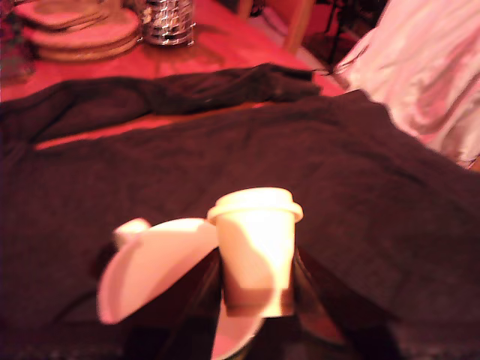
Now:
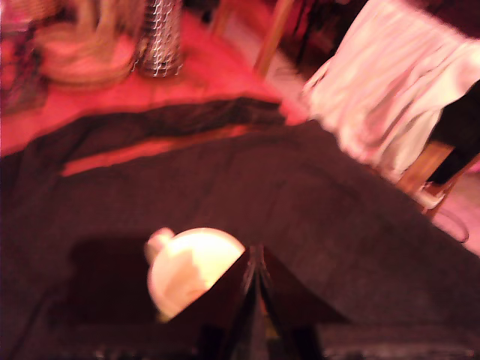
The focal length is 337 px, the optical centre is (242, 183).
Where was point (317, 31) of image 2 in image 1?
[349, 30]
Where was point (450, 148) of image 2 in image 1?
out of view
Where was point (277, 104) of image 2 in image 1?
[308, 76]
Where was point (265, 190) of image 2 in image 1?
[295, 172]
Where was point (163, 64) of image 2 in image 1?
[171, 36]
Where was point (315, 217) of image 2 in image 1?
[366, 208]
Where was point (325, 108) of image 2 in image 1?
[367, 87]
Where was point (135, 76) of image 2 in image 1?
[140, 51]
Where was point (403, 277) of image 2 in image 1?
out of view
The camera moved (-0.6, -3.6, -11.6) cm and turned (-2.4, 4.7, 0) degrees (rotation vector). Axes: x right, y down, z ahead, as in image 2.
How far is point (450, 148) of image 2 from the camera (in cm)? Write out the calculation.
In image 1: out of view, so can't triangulate
Estimated depth ≈ 57.8 cm
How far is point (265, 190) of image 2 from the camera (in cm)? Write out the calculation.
In image 1: (295, 172)
Lens distortion: small
Without the rotation = (295, 172) rotated by (2.4, -4.7, 0) degrees = (267, 158)
Disparity in y = 158 - 190 = -32 px
Pixels from centre = 158 - 183 = -25 px
Depth = (focal length · move down - pixels from centre · move ahead) / disparity = (337 · (-3.6) - (-25) · (-11.6)) / (-32) = (-1213.2 - 290) / (-32) = -1503.2 / (-32) = 47.0 cm
